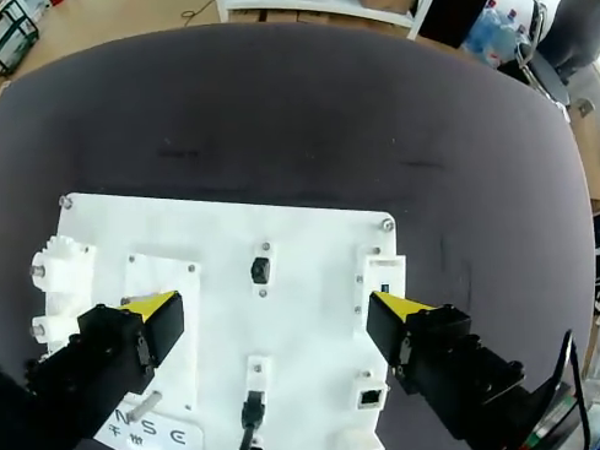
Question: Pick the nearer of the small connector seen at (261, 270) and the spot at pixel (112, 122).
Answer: Should be the small connector seen at (261, 270).

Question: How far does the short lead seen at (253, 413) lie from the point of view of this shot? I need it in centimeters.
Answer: Somewhere near 12.1 centimeters.

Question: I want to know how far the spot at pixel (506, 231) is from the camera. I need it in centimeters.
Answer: Estimated at 19.9 centimeters.

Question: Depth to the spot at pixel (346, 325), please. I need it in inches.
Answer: Estimated at 6.7 inches.

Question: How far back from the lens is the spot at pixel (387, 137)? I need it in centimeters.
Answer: I'd say 20.7 centimeters.

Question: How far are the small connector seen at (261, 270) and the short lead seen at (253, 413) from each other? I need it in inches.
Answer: They're about 3.5 inches apart.

